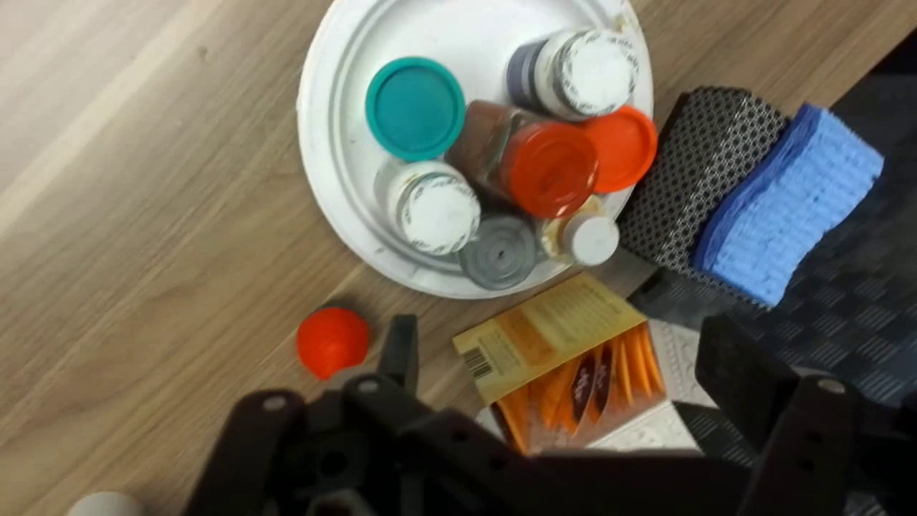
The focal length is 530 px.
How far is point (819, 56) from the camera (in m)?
0.376
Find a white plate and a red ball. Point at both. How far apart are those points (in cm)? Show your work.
White plate: at (466, 33), depth ≈ 30.7 cm
Red ball: at (332, 335), depth ≈ 30.7 cm
Gap in the image plane ≈ 19.3 cm
Depth gap = 30.7 - 30.7 = 0.0 cm
Total distance = sqrt(gap in the image plane^2 + depth gap^2) = sqrt(19.3^2 + 0.0^2) = 19.3 cm
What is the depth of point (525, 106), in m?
0.294
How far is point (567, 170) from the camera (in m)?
0.243
